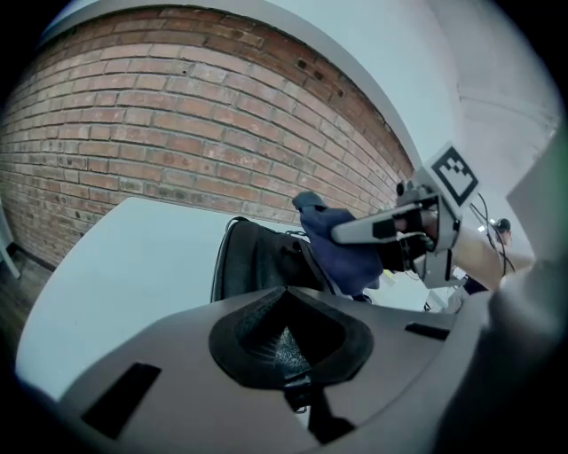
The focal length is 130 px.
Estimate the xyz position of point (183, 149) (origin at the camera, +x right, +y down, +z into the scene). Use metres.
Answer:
(-0.322, -0.241, 0.336)

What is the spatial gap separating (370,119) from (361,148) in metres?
0.161

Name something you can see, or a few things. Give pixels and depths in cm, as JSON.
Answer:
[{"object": "cloth", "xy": [342, 249], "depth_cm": 16.3}, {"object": "backpack", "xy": [258, 261], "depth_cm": 17.8}]

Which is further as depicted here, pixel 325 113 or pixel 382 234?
pixel 325 113

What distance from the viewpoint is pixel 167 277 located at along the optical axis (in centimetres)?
20.6

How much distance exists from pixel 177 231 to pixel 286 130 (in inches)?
18.92

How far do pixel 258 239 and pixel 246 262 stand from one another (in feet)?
0.199

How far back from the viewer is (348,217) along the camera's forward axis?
167 mm

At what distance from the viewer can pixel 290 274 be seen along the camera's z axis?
0.185m

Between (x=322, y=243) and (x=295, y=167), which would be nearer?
(x=322, y=243)

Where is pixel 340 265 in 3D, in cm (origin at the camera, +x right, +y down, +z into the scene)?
(7.4, 5.4, 16.3)

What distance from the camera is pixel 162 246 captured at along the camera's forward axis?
255 millimetres

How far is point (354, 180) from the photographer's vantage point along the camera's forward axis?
647mm

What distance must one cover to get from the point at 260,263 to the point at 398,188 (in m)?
0.223

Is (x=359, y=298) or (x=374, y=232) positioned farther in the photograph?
(x=359, y=298)

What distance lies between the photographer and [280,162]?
0.477 metres

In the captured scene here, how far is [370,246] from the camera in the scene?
0.510ft

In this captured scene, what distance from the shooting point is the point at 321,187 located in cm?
59.9
